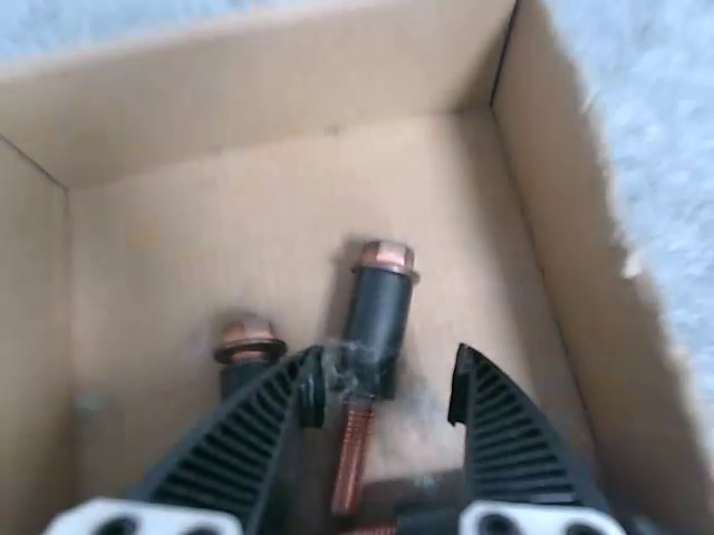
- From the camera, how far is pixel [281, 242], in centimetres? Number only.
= 17.6
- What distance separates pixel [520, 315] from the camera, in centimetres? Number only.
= 16.3
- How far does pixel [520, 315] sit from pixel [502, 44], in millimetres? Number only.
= 91
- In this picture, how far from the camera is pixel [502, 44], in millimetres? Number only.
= 169
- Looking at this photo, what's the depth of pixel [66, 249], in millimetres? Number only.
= 180
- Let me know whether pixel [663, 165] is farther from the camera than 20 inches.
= No
